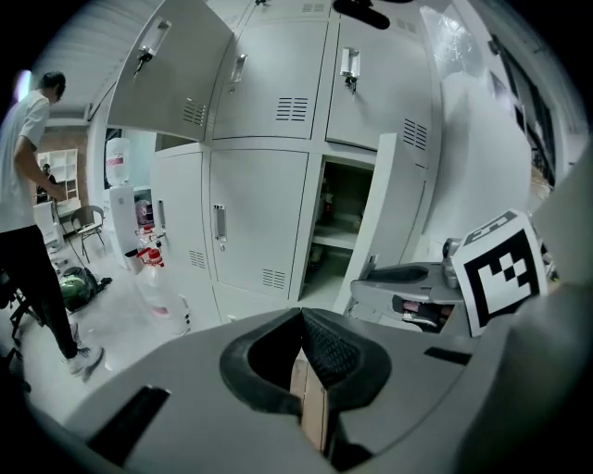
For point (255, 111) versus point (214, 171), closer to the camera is point (255, 111).
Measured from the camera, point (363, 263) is 16.9 cm away.
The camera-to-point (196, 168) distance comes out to 32.2 cm.
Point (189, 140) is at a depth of 30.4 cm.
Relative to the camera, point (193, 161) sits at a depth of 31.7 cm.
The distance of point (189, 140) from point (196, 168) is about 10.2 cm.
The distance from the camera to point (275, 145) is 28.5 cm.
